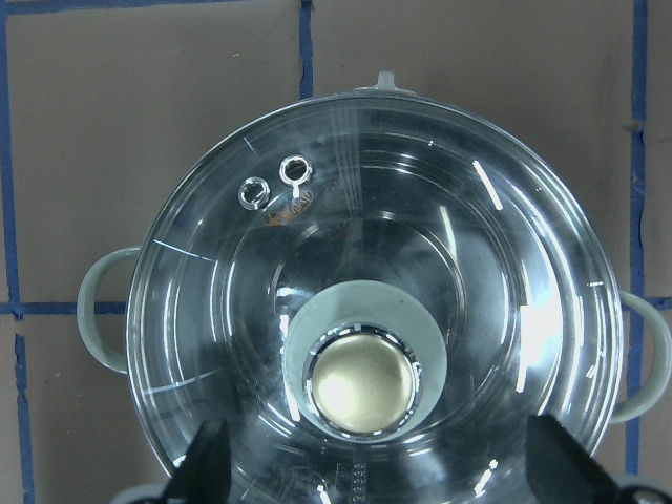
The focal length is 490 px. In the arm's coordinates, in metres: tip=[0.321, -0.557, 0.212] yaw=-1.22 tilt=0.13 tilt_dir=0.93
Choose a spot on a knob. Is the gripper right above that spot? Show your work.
Knob: pixel (365, 386)
Where the gripper would land: (374, 409)
Gap right in the image ≈ -0.003 m
Gap up in the image ≈ 0.009 m
Image right, in the arm's axes = (cos(yaw), sin(yaw)) = (cos(-1.22), sin(-1.22)) = (0.344, -0.939)
Image up, in the arm's axes = (-sin(yaw), cos(yaw)) = (0.939, 0.344)
Move = gap right × image right + gap up × image up = -0.003 × (0.344, -0.939) + 0.009 × (0.939, 0.344) = (0.007, 0.006) m
Target = tip + move = (0.321, -0.557) + (0.007, 0.006) = (0.328, -0.551) m
Distance to move = √(0.007² + 0.006²) = 0.009 m
Lined up (within 0.02 m)? 0.009 < 0.02, so yes
